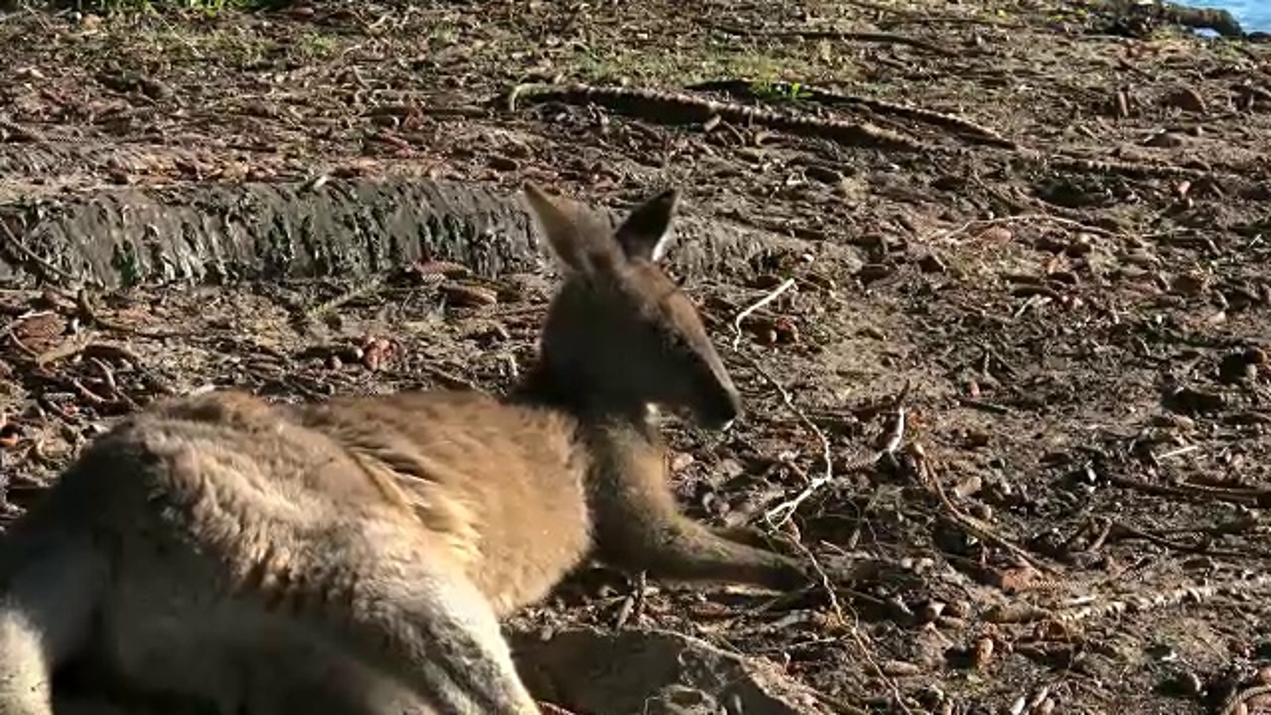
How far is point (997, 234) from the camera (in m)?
9.01
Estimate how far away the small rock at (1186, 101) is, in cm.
1157.0
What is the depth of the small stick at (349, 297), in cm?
752.0
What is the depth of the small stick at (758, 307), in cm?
777.5
